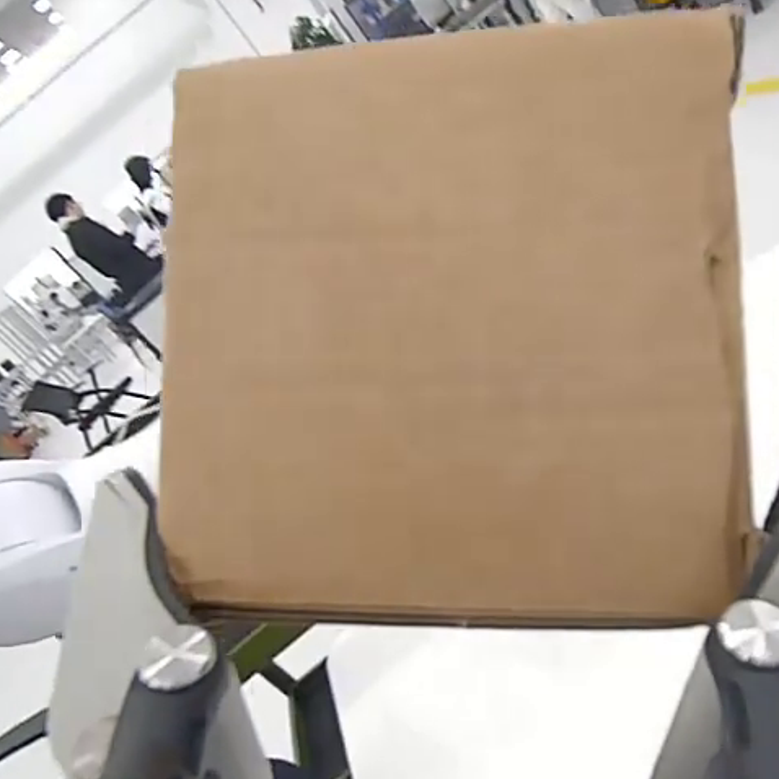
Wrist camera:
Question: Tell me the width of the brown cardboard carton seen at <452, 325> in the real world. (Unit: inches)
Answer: 3.1 inches.

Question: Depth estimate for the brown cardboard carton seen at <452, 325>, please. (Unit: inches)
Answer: 4.0 inches.

